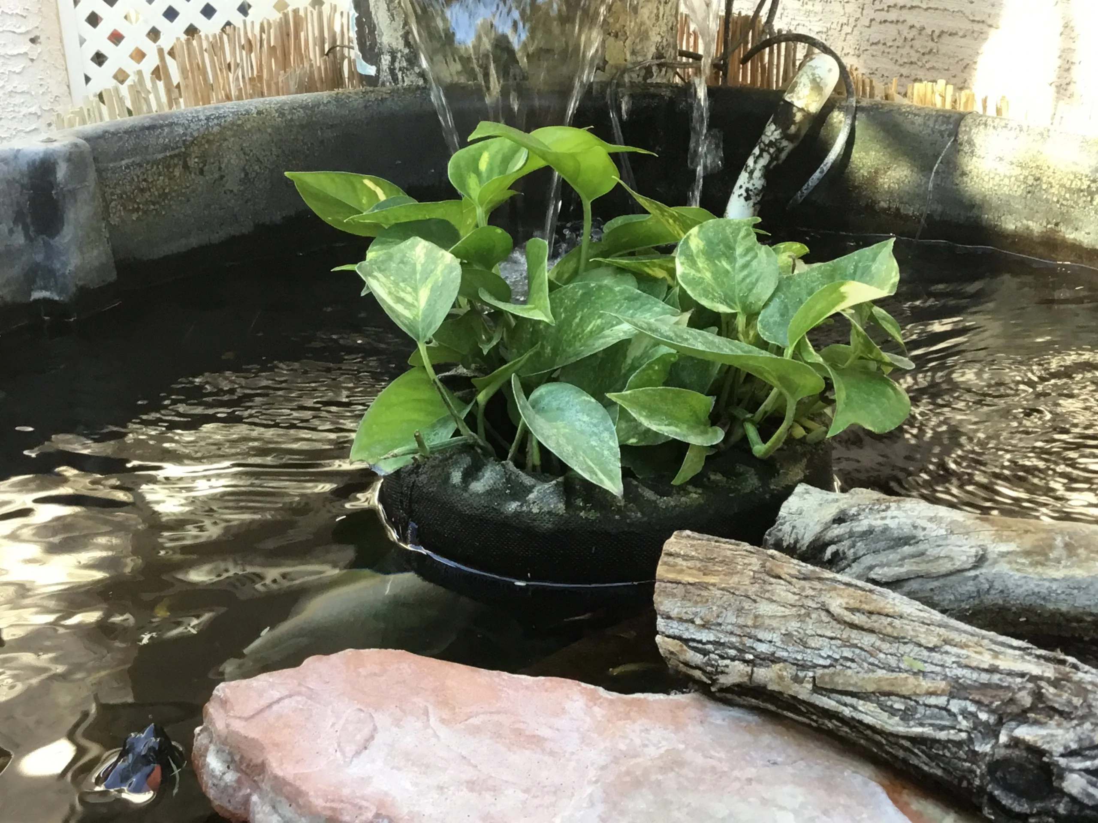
Of the two, the white pipe at (784, 130) and the small black object in water at (142, 766), which one is farther back?
=> The white pipe sits farther back.
At what distance from the camera does the floating planter at (597, 369) appear?
=> The camera is 86.0 centimetres from the floating planter at (597, 369).
Does the black hose at (846, 111) or point (729, 648) sit farther from the camera?
=> Farther: the black hose at (846, 111)
